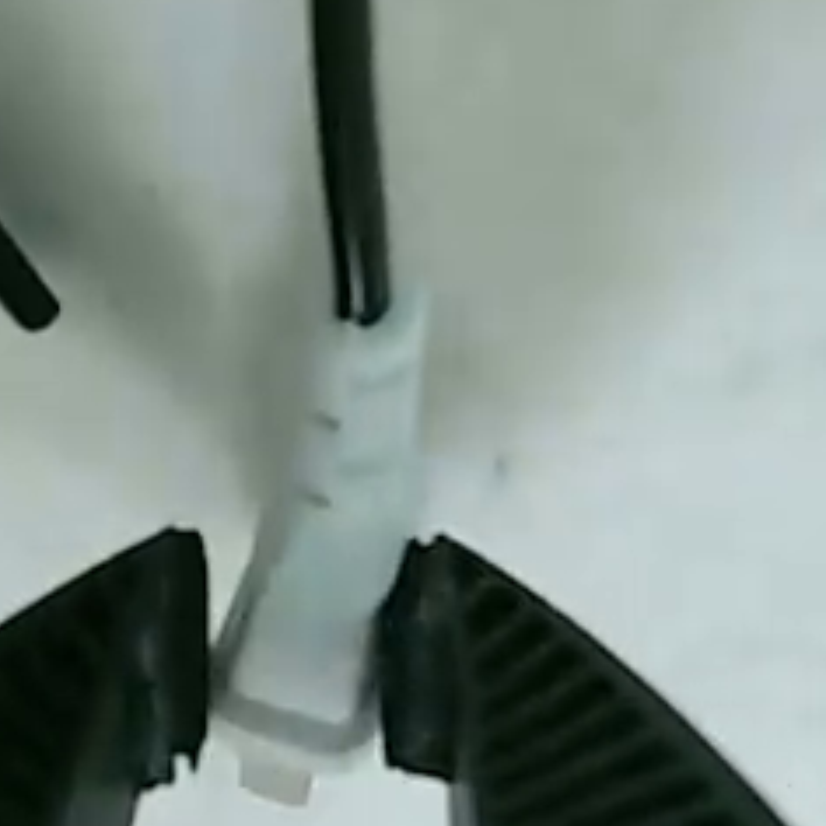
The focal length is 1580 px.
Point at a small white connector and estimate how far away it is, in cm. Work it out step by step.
Location: (295, 677)
Edge pixels: (260, 531), (401, 560)
Size in the image = √((401 − 260)² + (560 − 531)²) = 144 px
True size ≈ 1.1 cm
Depth = focal length × true size ÷ size in the image = 1580 × 1.1 ÷ 144 = 12.1 cm
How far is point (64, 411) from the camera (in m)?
0.134
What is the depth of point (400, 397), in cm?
11.8
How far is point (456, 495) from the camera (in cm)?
13.1
